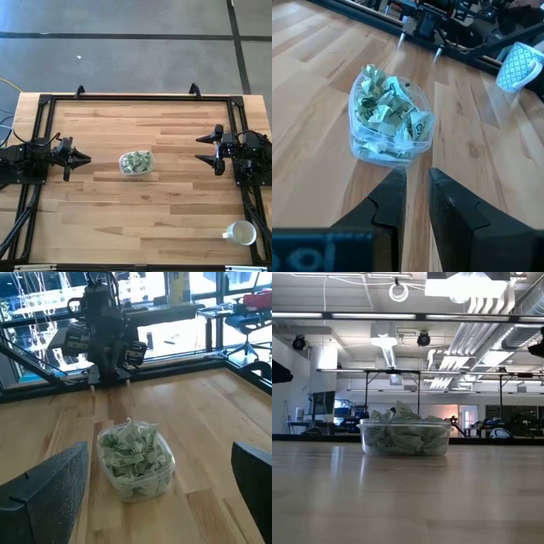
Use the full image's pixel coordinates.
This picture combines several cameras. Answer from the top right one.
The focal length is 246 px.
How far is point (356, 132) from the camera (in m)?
0.251
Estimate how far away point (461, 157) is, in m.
0.339
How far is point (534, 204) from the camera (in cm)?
31.4
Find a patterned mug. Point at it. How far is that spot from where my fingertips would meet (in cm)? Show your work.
Where the fingertips would meet: at (419, 181), depth ≈ 11.0 cm
Patterned mug: at (519, 64), depth ≈ 58.9 cm
Forward = object depth − fingertip depth = 58.9 − 11.0 = 47.9 cm
Right of the fingertips ≈ 28.7 cm
Down from the fingertips ≈ -19.8 cm
Straight-line distance = √(forward² + right² + down²) = √(47.9² + 28.7² + (-19.8)²) = 59.2 cm
